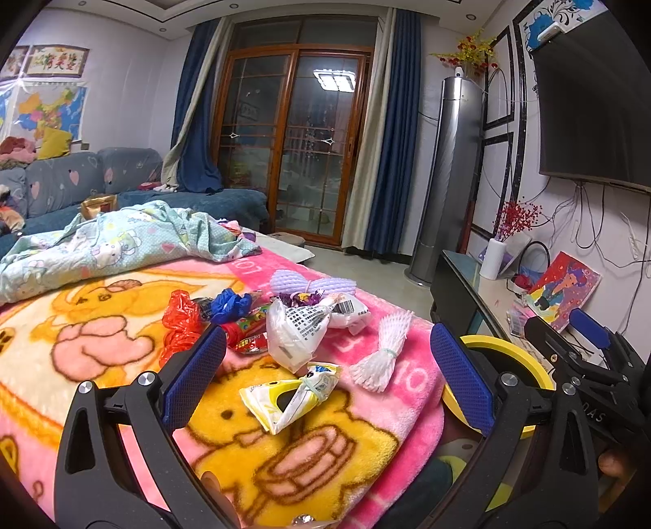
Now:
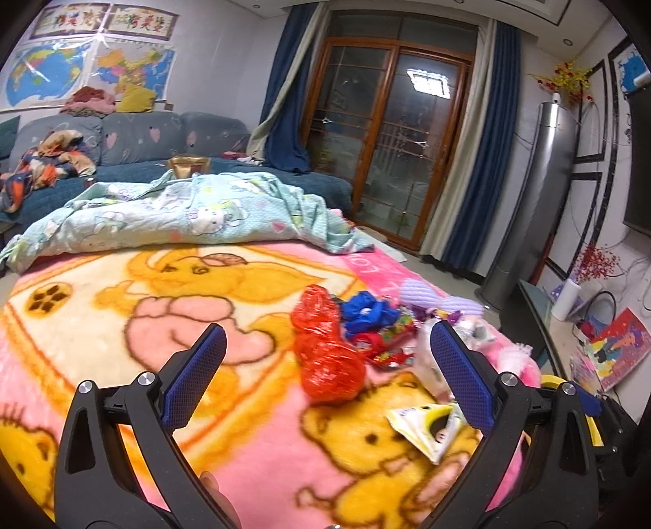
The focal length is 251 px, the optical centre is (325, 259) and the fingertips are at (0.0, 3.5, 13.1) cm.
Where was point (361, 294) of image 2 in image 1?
[223, 292]
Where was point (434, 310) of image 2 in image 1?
[296, 294]
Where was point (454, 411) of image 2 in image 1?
[304, 384]
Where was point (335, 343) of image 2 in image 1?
[186, 334]
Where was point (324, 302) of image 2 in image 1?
[185, 302]
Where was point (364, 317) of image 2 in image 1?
[223, 310]
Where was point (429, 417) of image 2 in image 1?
[274, 391]
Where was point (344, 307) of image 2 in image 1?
[211, 306]
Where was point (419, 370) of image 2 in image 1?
[272, 350]
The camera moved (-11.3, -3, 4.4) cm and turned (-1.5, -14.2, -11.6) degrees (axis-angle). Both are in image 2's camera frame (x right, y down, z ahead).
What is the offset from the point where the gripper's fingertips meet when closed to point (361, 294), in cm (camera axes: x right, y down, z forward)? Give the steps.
Same point in image 1: (223, 292)
Lens distortion: too large to triangulate
Depth by eye: about 32.8 cm
Right of the camera: about 4.8 cm
Down from the camera: about 4.7 cm
Offset = (right, down, depth) - fingertips = (4.8, 4.7, 32.8) - (0.0, 3.5, 13.1) = (4.8, 1.2, 19.7) cm
Would closing now pinch that exact spot? no
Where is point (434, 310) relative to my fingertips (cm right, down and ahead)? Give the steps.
Same point in image 1: (296, 294)
Lens distortion: too large to triangulate
Depth by eye: about 32.4 cm
Right of the camera: about 15.3 cm
Down from the camera: about 7.2 cm
Offset = (right, down, depth) - fingertips = (15.3, 7.2, 32.4) - (0.0, 3.5, 13.1) = (15.3, 3.7, 19.3) cm
Would closing now pinch that exact spot? no
